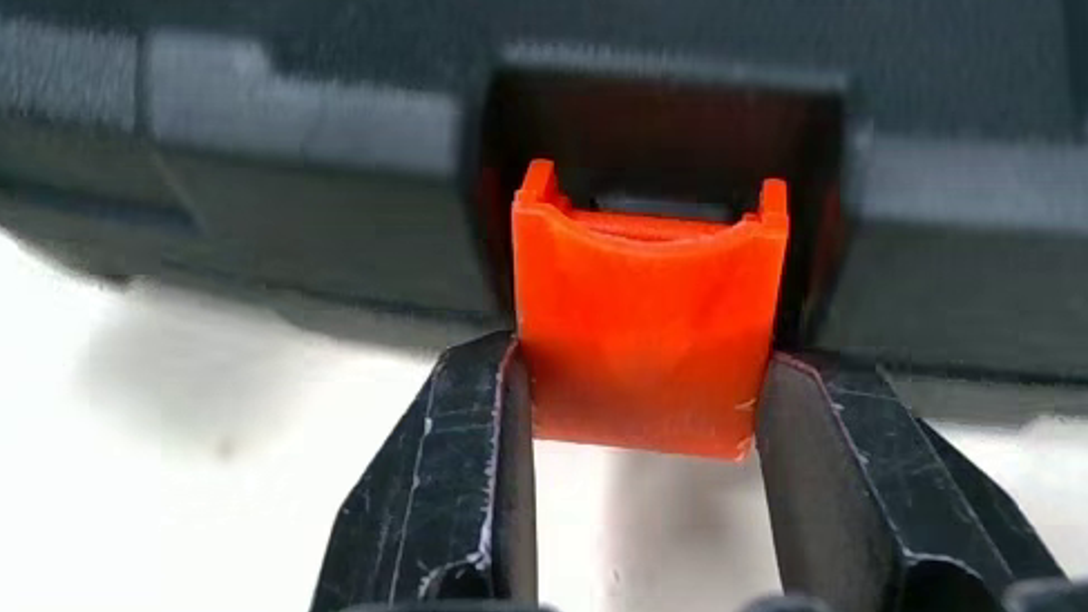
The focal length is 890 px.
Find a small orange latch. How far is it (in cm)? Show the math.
Pixel: (642, 311)
Endpoints: (516, 300), (775, 321)
Apparent span = √((775 - 516)² + (321 - 300)²) = 260 px
True span ≈ 2.9 cm
Depth = focal length × true span / apparent span = 890 × 2.9 / 260 = 9.9 cm
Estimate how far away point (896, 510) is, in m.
0.070
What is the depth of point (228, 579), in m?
0.130
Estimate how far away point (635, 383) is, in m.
0.103
